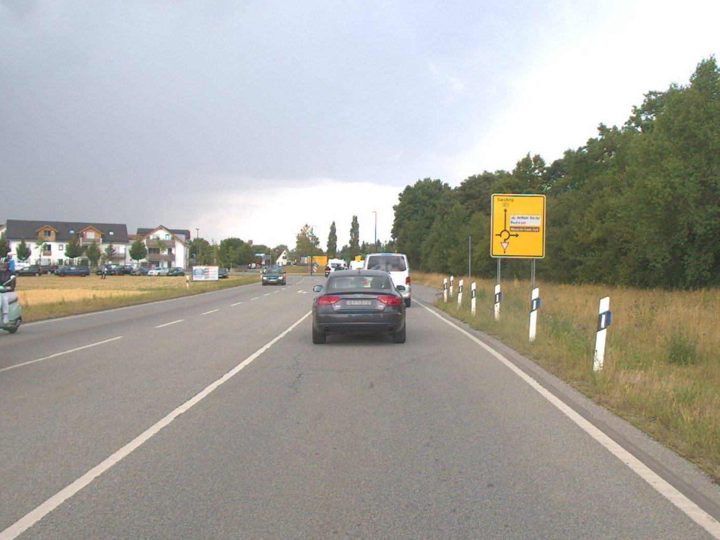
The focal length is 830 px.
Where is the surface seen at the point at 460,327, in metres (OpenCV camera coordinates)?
(2.49, 1.35, 20.49)

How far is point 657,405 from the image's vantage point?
28.2ft

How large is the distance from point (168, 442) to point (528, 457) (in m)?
3.07

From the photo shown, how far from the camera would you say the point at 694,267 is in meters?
33.8

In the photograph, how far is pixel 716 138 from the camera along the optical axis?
31334mm

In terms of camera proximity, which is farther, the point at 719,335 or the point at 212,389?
the point at 719,335

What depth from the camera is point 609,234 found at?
4326 centimetres

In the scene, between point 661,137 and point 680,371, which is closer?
point 680,371

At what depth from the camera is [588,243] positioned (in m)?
48.3

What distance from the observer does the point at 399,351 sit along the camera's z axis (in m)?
14.8

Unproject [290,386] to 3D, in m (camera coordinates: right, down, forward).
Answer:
(-0.88, 1.41, 10.71)

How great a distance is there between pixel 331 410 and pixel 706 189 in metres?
33.2

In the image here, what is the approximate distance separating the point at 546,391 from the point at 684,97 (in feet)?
88.8

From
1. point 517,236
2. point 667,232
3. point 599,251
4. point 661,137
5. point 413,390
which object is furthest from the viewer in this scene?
point 599,251

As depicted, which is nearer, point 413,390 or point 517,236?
point 413,390

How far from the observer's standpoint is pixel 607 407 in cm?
891

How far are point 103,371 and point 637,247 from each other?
1093 inches

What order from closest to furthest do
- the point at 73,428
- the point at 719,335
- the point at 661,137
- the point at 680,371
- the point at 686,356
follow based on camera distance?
the point at 73,428, the point at 680,371, the point at 686,356, the point at 719,335, the point at 661,137

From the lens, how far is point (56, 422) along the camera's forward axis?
27.5 feet

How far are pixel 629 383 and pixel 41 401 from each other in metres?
7.00

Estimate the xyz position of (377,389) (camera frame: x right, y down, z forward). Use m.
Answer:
(0.22, 1.41, 10.40)

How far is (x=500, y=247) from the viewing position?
40.1m

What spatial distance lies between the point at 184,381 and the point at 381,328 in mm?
5035
